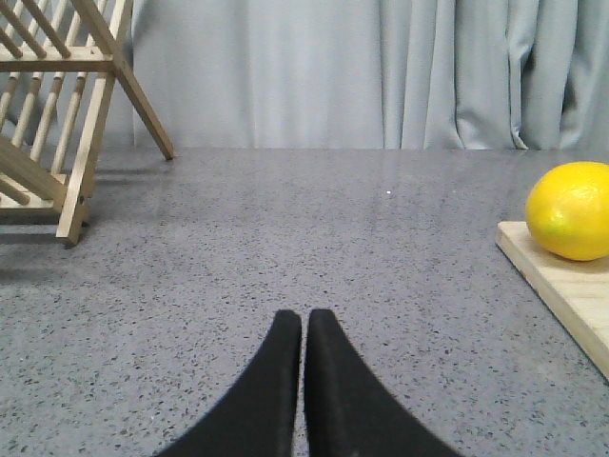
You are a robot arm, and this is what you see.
Input: From the camera, how far is pixel (505, 367)?
Output: Approximately 249 millimeters
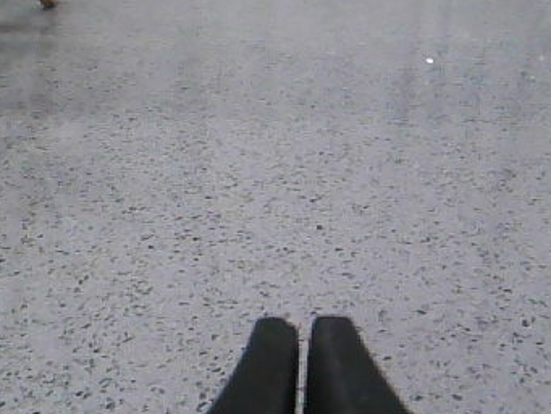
Input: From the camera, how far is the grey bench at (273, 164)?
Output: Approximately 370 millimeters
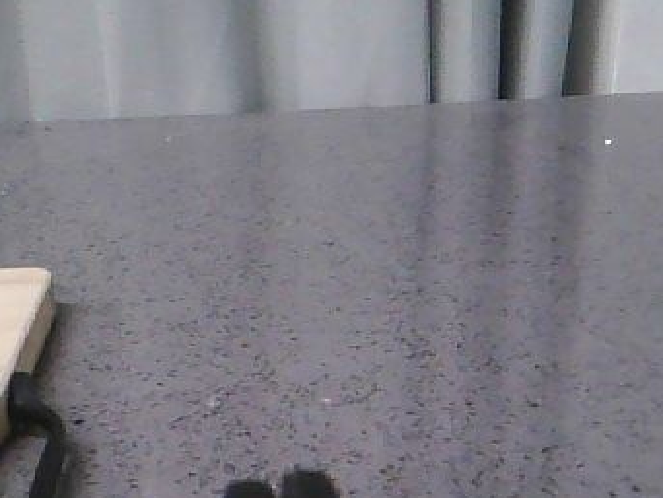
Input: From the camera, how far is the black strap handle at (47, 489)?
Output: Approximately 253 millimeters
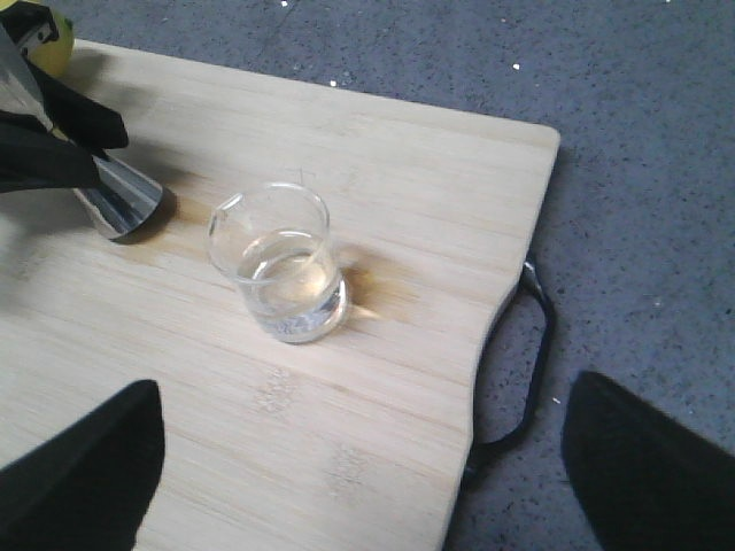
Input: From the camera, how far is pixel (4, 152)?
Output: Approximately 242 millimeters
